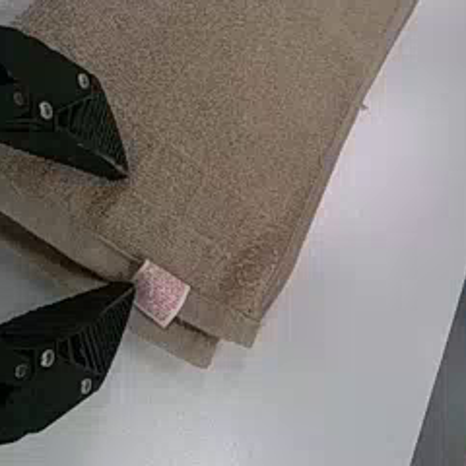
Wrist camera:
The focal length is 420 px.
the small white fabric label at pixel x=162, y=292 depth (from camera): 19cm
